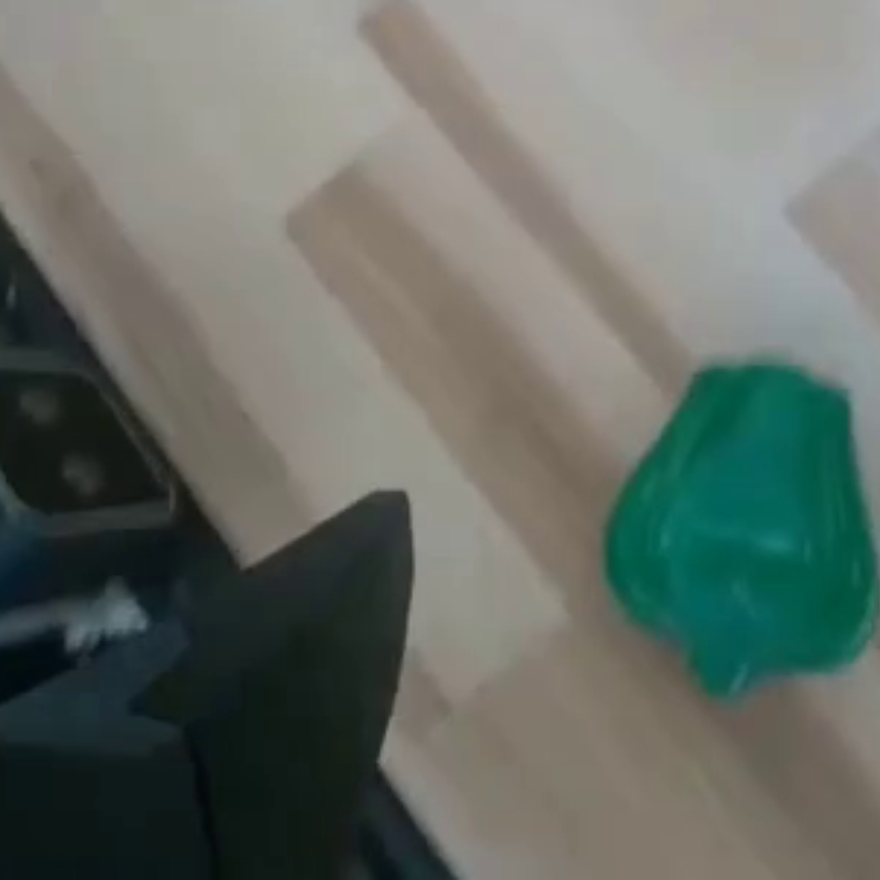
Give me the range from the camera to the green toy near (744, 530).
about 14.8 centimeters
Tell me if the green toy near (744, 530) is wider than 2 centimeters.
yes
